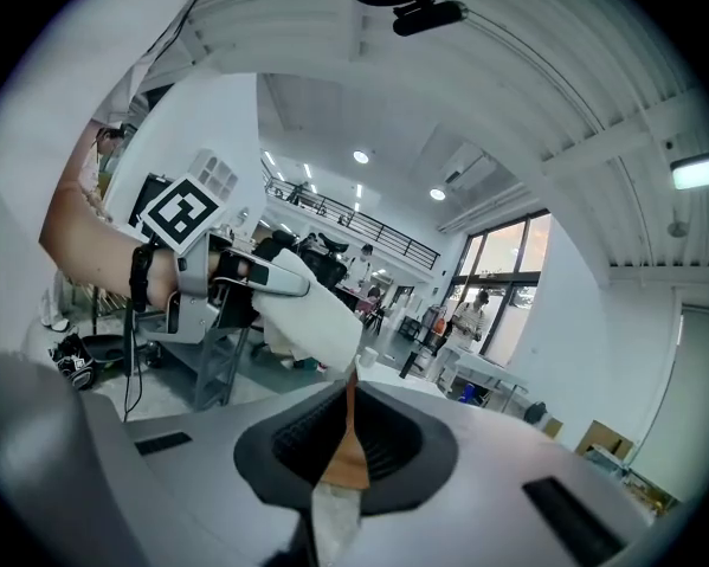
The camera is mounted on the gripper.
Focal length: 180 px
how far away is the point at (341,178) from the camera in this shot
7.14 m.
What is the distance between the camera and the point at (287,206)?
6.86 m.
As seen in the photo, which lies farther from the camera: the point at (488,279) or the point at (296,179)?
The point at (296,179).
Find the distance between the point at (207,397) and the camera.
0.81 m.
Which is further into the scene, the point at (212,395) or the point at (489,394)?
The point at (489,394).
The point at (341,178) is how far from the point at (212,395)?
8.24 m.
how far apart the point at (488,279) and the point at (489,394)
3.11 m.
